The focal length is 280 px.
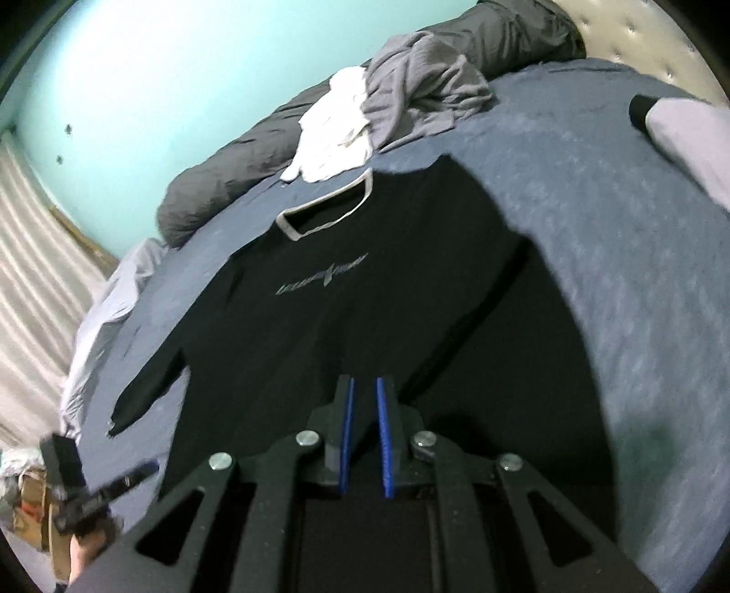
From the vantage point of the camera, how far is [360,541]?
0.132 m

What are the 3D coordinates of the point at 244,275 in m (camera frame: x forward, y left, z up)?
(0.417, 0.191, 0.062)

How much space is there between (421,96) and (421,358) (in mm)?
556

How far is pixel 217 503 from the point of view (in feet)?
0.158

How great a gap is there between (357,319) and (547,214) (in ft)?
0.679

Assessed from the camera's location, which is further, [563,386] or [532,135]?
[532,135]

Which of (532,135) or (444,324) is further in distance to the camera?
(532,135)

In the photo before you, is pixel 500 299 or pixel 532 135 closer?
pixel 500 299

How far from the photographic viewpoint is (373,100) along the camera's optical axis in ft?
1.580

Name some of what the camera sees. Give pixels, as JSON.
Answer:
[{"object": "bed", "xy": [638, 283]}]

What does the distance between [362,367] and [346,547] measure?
0.134 m

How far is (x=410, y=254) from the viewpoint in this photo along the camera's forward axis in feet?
0.844

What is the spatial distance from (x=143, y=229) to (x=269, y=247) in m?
1.530

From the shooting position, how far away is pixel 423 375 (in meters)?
0.186

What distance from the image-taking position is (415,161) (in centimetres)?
40.4

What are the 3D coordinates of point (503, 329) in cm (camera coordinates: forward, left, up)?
(17.6, -9.4, -1.0)

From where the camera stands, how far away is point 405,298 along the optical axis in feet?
0.759

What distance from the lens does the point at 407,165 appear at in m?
0.408
